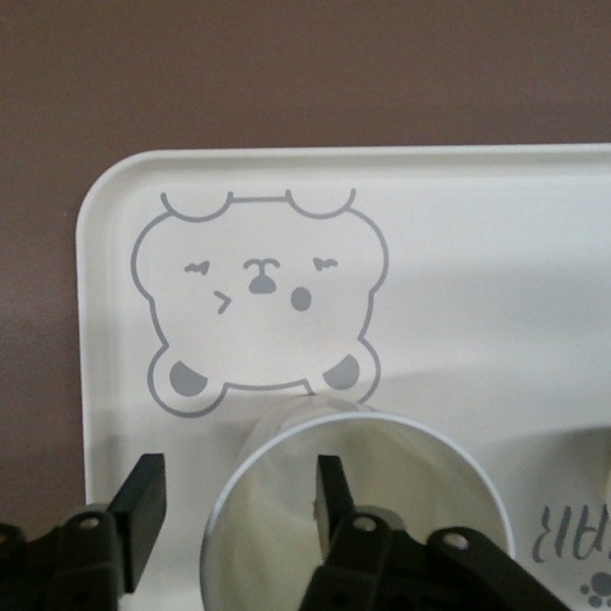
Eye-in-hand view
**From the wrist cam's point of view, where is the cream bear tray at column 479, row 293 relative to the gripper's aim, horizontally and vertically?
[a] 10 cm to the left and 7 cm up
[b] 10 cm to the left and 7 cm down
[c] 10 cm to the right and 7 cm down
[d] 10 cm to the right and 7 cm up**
d

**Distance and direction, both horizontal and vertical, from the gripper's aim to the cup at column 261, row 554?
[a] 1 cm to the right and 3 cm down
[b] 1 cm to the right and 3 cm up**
a

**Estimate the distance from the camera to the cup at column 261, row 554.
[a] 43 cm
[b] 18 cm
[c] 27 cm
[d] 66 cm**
b

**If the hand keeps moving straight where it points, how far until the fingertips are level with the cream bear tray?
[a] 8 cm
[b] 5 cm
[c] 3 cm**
b

